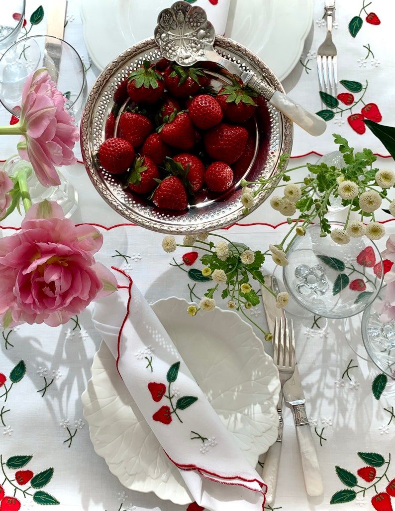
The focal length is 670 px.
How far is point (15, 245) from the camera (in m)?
0.472
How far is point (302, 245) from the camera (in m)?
0.625
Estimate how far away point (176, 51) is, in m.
0.597
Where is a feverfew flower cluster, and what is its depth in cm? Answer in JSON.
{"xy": [228, 271], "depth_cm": 57.2}
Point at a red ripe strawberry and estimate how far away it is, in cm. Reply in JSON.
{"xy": [237, 101], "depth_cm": 59.2}
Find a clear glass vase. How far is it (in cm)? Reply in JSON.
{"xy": [45, 192], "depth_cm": 64.3}
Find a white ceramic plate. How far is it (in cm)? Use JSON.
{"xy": [217, 379], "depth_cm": 63.8}
